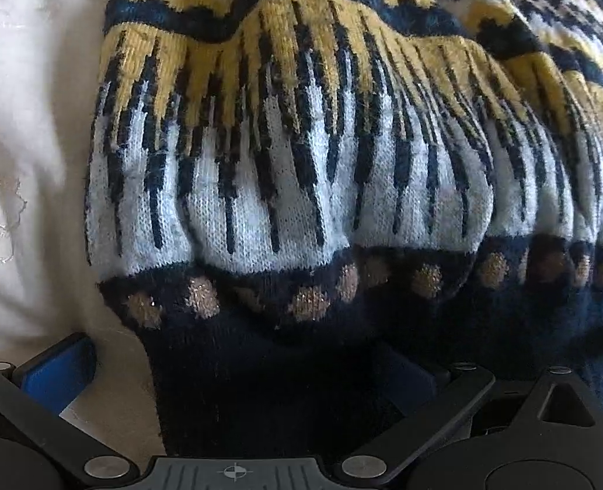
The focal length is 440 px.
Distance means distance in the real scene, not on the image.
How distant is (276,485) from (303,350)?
0.185 feet

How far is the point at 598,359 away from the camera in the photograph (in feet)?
0.44

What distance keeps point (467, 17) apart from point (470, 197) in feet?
0.34

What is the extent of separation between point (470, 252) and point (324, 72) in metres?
0.06

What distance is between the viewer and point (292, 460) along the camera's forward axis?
0.210ft

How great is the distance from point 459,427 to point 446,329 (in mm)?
49

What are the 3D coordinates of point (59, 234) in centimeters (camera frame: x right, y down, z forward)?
(-6.6, -0.3, 10.5)

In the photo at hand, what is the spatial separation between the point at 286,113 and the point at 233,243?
37mm

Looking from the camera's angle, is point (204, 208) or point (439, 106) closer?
point (204, 208)

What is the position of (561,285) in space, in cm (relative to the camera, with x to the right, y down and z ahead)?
(8.9, 1.4, 12.8)

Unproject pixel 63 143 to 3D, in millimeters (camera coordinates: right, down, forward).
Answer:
(-69, -30, 112)

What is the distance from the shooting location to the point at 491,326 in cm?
12.5

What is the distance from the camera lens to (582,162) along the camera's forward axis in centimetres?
13.7

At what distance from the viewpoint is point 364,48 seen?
0.396 feet

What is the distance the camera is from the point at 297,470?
62mm

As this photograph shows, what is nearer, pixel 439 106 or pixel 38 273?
pixel 38 273

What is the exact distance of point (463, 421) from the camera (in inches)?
3.13

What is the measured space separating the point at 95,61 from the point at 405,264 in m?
0.12

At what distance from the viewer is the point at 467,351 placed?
12.6 centimetres

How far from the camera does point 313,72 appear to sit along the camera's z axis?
0.11 metres
